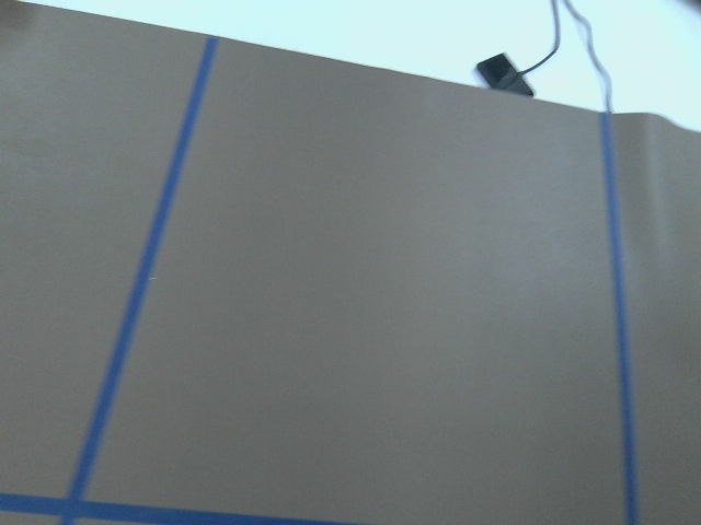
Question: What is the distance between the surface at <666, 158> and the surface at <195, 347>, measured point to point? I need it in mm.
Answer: Around 467 mm

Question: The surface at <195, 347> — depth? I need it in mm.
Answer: Around 376 mm

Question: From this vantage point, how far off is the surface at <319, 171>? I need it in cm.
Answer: Around 43.8 cm

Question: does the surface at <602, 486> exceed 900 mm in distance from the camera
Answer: No

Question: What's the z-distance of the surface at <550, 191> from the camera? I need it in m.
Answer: Around 0.463 m

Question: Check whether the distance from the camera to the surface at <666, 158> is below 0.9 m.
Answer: Yes

